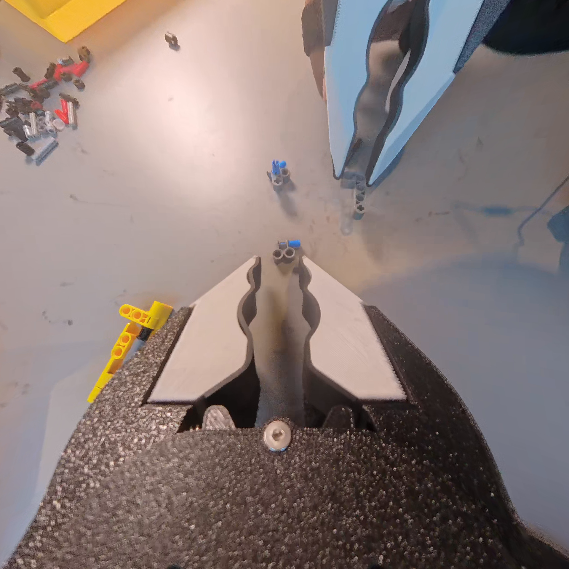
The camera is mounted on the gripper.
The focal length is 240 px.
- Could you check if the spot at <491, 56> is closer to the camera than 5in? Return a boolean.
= False
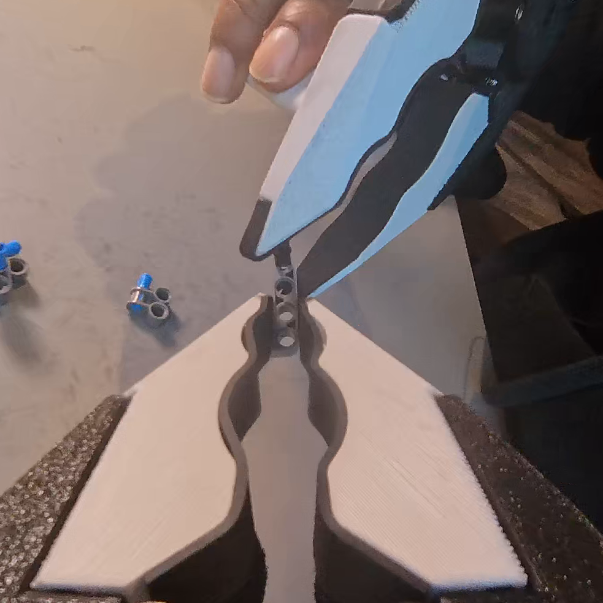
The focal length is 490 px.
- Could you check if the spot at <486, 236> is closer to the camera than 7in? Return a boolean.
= False
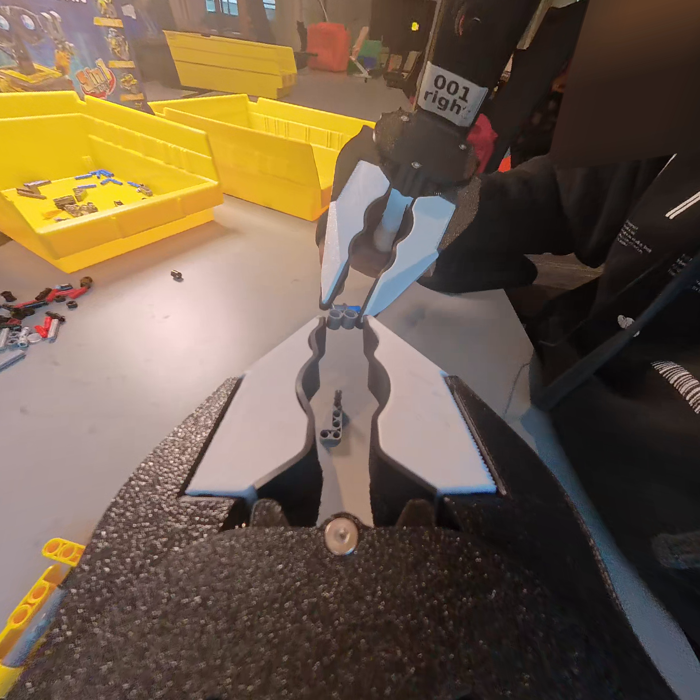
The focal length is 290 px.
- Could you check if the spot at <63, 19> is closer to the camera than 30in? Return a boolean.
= True
